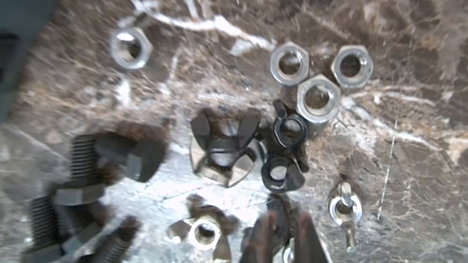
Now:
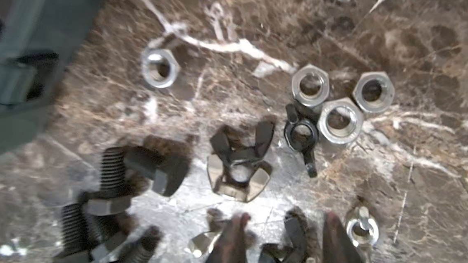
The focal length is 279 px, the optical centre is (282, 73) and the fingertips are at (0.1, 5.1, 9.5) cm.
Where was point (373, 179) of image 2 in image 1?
[355, 156]
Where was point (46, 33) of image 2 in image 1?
[1, 10]
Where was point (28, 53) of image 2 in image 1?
out of view
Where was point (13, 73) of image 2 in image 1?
out of view
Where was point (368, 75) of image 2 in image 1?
[346, 48]
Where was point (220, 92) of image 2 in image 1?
[196, 73]
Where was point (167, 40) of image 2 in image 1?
[138, 19]
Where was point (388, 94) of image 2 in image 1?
[366, 68]
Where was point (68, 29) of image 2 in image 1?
[28, 7]
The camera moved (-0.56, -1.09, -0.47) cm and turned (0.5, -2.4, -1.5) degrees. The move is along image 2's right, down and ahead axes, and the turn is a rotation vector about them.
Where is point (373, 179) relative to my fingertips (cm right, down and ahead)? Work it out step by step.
Match in image 1: (355, 156)
Lens distortion: small, but non-square pixels can throw off triangulation
Depth ≈ 16.8 cm
Right of the camera ≈ 5.5 cm
Down from the camera ≈ 6.0 cm
From the fingertips = (right, down, depth) - fingertips = (5.5, 6.0, 16.8) - (0.1, 5.1, 9.5) = (5.4, 0.9, 7.3) cm
Between the fingers? no
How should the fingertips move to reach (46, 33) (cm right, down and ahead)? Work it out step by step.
Match in image 1: (1, 10)
Lens distortion: small
Without the rotation = (1, 10) rotated by (-0.5, 2.4, 1.5) degrees = (26, 8)
Parallax in y = 8 - 33 = -25 px
Pixels from centre = 8 - 73 = -65 px
Depth = (focal length × move down - pixels from centre × move ahead) / parallax = (279 × (-1.09) - (-65) × (-0.47)) / (-25) = (-304.11 - 30.55) / (-25) = -334.66 / (-25) = 13.4 cm
Right of the camera = (x - centre x) × depth / focal length = (46 - 282) × 13.4 / 279 = -11.3 cm
Down from the camera = (y - centre y) × depth / focal length = (33 - 73) × 13.4 / 279 = -1.9 cm
From the fingertips = (right, down, depth) - fingertips = (-11.3, -1.9, 13.4) - (0.1, 5.1, 9.5) = (-11.4, -7.0, 3.9) cm
Between the fingers? no
